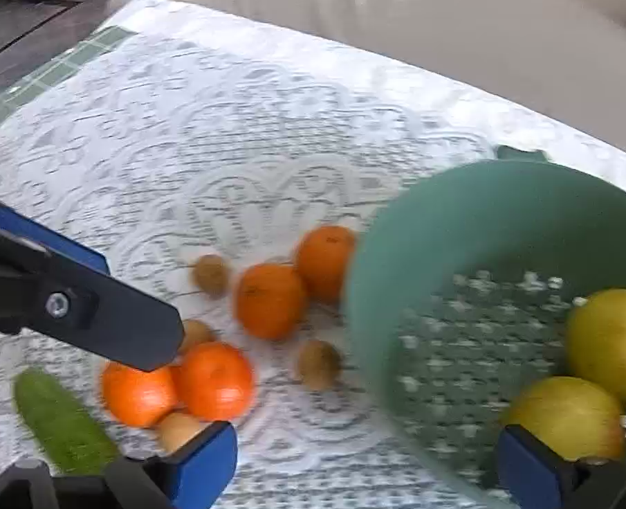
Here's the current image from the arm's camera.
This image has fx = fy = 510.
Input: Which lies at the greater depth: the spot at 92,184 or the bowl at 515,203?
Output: The spot at 92,184.
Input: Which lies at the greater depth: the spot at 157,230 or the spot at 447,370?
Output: The spot at 157,230.
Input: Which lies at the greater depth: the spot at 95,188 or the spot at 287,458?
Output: The spot at 95,188.
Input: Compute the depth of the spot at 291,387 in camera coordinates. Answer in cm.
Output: 29.1 cm.
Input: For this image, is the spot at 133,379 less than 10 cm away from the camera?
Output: No.
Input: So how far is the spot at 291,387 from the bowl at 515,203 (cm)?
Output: 17.0 cm.
